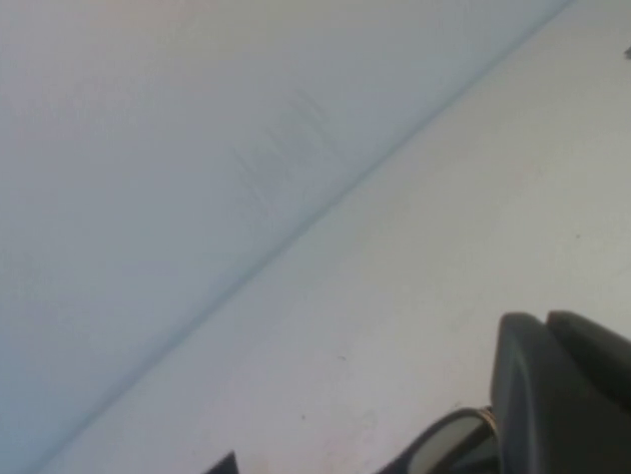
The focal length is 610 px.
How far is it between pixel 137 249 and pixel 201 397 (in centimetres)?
18.6

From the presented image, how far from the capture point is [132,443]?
28.58 inches

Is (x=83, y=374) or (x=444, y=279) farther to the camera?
(x=83, y=374)

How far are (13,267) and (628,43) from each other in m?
0.663

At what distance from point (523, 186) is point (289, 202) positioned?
297 millimetres

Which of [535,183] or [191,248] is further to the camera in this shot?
[191,248]

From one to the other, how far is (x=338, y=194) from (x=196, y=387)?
282 mm

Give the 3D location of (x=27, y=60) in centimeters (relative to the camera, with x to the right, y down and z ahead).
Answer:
(-27.8, -17.0, 59.4)

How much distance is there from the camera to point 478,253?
1.613 feet

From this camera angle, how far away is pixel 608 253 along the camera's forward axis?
394 mm

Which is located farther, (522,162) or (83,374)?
(83,374)

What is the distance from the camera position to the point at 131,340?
0.756m

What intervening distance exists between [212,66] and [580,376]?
23.51 inches

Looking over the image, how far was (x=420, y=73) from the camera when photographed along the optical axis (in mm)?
694

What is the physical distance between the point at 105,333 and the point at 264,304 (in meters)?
0.200

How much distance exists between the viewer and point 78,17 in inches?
23.12

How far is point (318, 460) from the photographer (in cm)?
46.3

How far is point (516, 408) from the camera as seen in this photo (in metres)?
0.106

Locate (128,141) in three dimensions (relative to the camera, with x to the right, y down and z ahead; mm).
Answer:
(-199, -101, 650)

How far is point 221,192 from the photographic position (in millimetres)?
702

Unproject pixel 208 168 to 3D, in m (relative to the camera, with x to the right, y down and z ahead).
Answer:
(-0.120, -0.077, 0.686)
